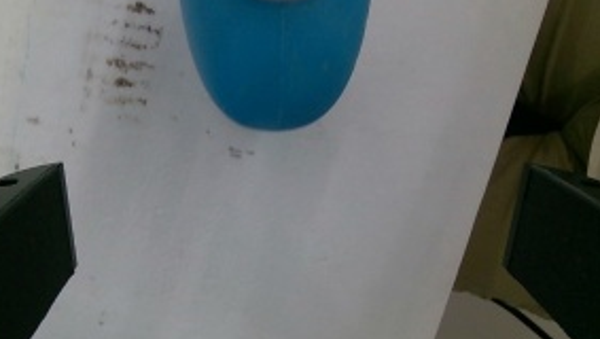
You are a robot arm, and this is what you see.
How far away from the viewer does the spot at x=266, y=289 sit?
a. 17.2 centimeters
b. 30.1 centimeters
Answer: b.
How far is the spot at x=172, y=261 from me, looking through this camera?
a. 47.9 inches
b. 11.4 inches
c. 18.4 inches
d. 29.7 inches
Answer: b.
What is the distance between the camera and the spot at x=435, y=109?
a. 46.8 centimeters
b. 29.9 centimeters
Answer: b.
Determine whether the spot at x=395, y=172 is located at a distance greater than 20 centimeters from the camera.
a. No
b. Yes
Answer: b.
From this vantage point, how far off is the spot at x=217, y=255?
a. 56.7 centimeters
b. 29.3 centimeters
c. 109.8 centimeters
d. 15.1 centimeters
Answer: b.
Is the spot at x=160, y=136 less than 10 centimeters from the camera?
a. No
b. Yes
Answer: a.
